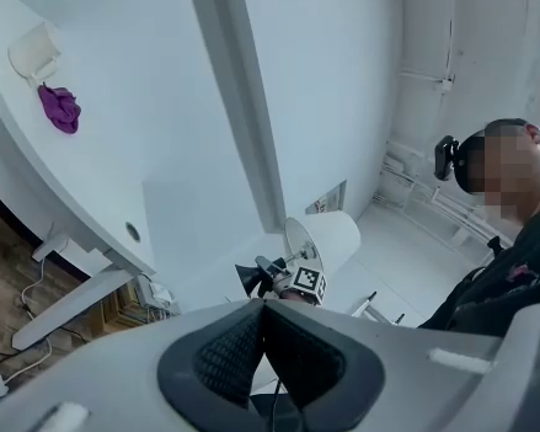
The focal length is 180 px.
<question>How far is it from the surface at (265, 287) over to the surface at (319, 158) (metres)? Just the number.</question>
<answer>1.05</answer>
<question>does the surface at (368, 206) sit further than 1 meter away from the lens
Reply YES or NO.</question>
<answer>YES</answer>
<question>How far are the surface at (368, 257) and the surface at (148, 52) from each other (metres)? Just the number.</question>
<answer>2.55</answer>
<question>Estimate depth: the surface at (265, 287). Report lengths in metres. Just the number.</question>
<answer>0.49</answer>
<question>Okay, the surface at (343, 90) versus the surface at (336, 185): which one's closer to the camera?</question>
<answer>surface at (343, 90)</answer>
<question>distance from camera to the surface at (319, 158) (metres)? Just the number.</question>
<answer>1.27</answer>
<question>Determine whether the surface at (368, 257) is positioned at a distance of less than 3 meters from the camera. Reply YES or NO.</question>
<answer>YES</answer>
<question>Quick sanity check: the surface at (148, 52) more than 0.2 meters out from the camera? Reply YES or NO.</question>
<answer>YES</answer>
